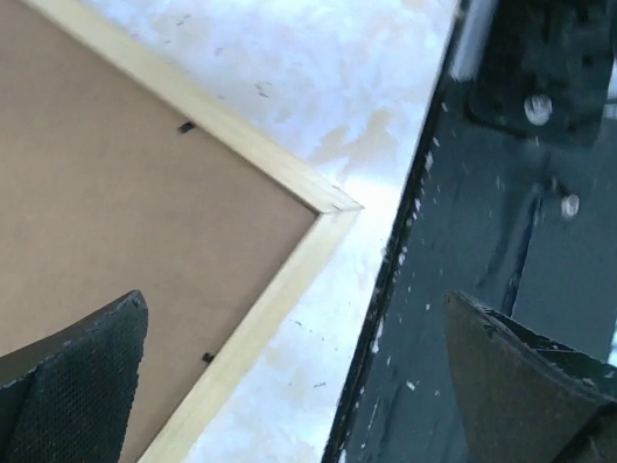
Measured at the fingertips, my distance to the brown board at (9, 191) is 7.1 inches.
